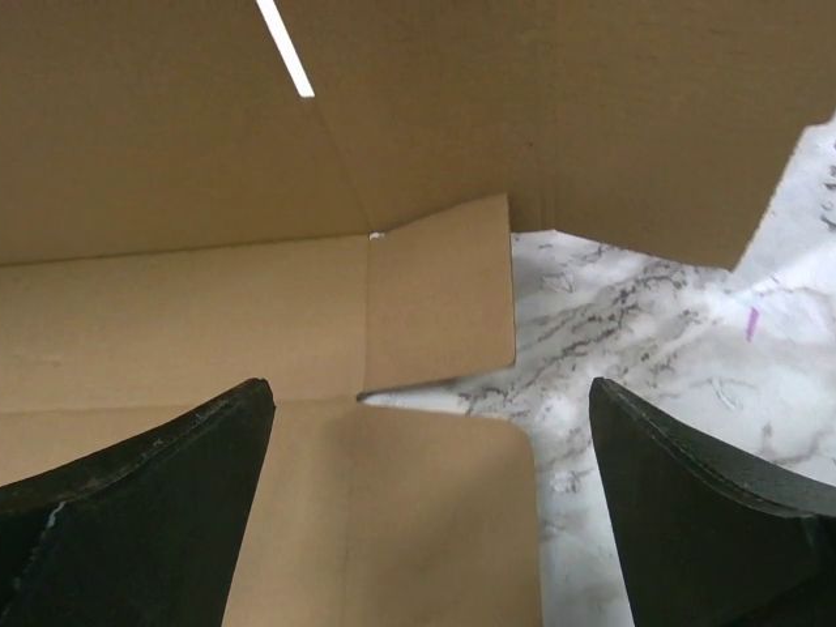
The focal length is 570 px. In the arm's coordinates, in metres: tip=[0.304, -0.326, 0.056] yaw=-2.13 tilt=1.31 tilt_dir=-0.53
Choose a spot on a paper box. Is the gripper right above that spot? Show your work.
Paper box: pixel (144, 201)
Where the gripper would land: (444, 427)
Gap right in the picture ≈ -0.098 m
Gap up in the picture ≈ 0.070 m
Picture right, in the arm's axes = (cos(yaw), sin(yaw)) = (cos(-2.13), sin(-2.13)) = (-0.531, -0.848)
Picture up, in the arm's axes = (-sin(yaw), cos(yaw)) = (0.848, -0.531)
Move = gap right * picture right + gap up * picture up = -0.098 * (-0.531, -0.848) + 0.070 * (0.848, -0.531) = (0.111, 0.046) m
Goal = tip + move = (0.304, -0.326) + (0.111, 0.046) = (0.415, -0.280) m
Length of the move = sqrt(0.111^2 + 0.046^2) = 0.120 m
Lined up (within 0.02 m)? 0.120 >= 0.02, so no
